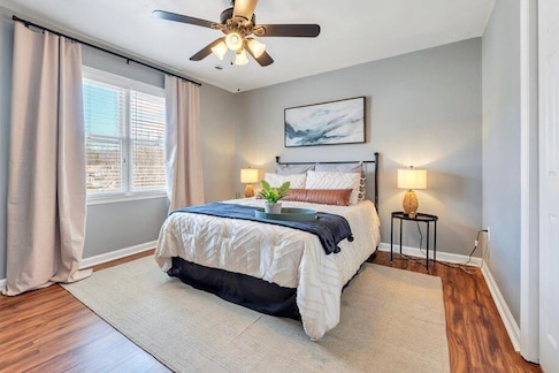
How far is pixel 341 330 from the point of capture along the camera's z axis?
2.01 meters

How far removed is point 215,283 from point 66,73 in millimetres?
2550

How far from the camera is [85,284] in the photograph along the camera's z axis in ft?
8.21

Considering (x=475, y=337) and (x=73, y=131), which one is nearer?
(x=475, y=337)

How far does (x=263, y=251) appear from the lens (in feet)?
6.68

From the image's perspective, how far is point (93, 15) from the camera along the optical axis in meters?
2.36

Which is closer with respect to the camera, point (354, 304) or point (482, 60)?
point (354, 304)

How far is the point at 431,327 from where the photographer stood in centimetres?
208

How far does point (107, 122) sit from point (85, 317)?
2.15 m

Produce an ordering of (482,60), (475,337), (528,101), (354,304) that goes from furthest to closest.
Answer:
(482,60) > (354,304) > (475,337) > (528,101)

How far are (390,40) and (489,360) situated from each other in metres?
2.99

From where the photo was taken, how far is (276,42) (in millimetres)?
3038

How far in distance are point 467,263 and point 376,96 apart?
224cm

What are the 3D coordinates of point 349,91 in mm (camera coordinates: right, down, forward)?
(958, -1364, 3899)

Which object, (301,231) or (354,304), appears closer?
(301,231)

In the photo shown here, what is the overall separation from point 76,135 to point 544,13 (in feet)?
12.2

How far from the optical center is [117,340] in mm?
1782

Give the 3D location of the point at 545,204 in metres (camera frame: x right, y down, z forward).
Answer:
(1.38, 0.08, 1.59)

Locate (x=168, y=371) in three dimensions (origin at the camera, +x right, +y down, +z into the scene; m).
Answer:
(-0.63, 1.02, 1.56)

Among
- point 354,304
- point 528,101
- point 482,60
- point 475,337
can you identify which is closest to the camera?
point 528,101

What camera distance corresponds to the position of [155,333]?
186cm

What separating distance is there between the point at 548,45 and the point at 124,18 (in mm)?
3176

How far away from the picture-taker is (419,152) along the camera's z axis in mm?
3545
